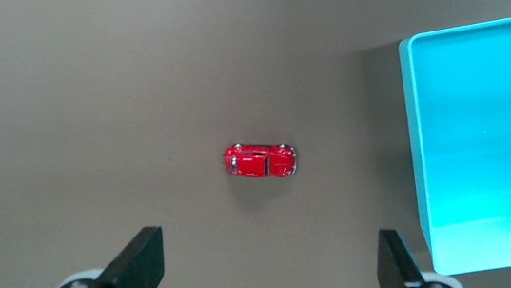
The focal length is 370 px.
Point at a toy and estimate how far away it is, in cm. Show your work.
Position in the image: (260, 159)
Endpoints: (223, 160), (295, 162)
Span in pixels = √((295 − 223)² + (162 − 160)²) = 72 px
True span ≈ 10.2 cm
Depth = focal length × true span ÷ span in pixels = 370 × 10.2 ÷ 72 = 52.4 cm
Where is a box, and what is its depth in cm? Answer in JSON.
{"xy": [408, 102], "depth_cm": 50.9}
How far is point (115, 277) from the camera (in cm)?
11.4
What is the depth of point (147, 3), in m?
0.521
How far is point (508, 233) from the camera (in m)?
0.524
